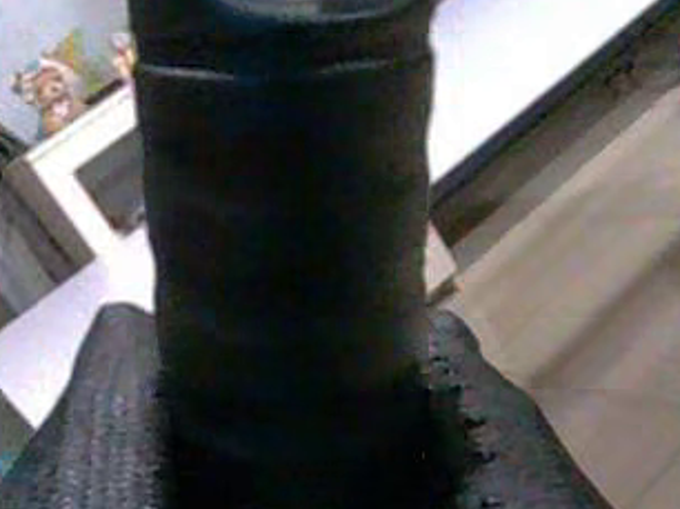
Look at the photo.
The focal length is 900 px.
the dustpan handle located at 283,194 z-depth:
0.061 m.
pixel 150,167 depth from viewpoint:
0.065 m.
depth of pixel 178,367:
0.070 m.
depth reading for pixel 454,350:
0.083 m.
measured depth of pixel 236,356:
0.067 m.
